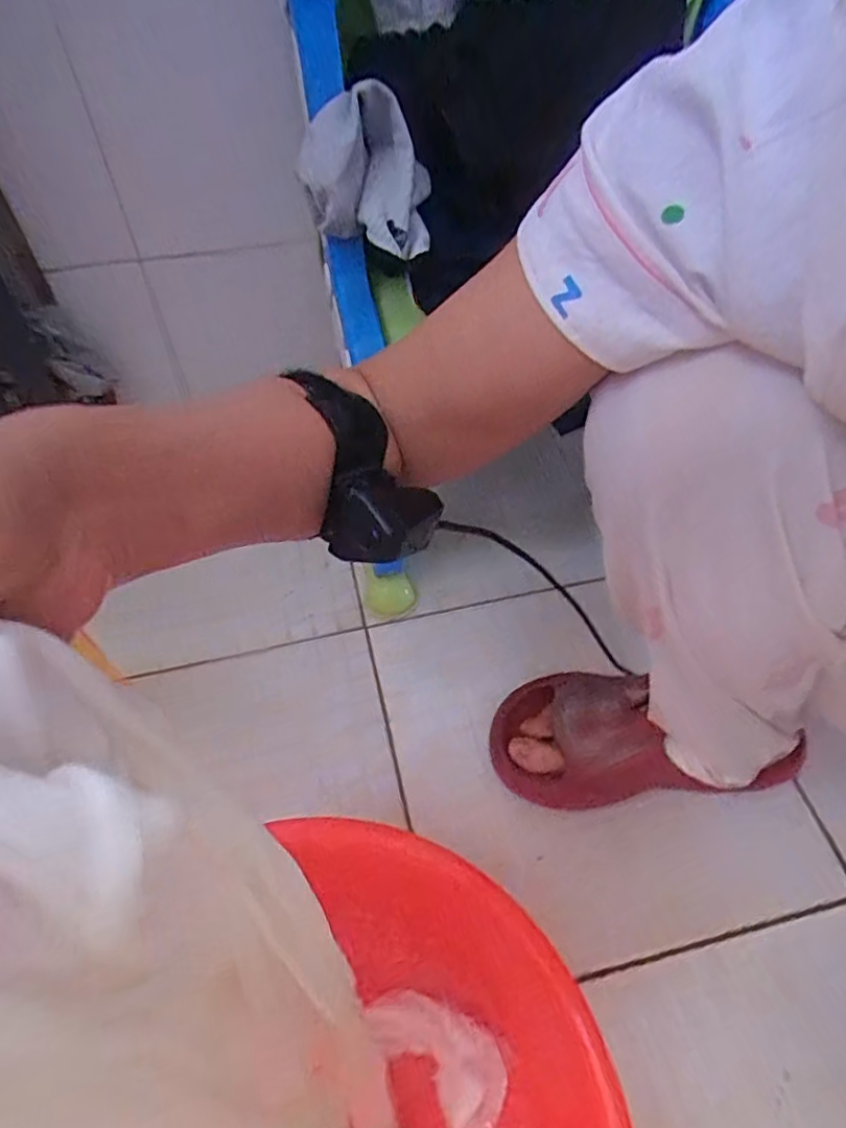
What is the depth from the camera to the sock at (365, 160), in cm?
43.7
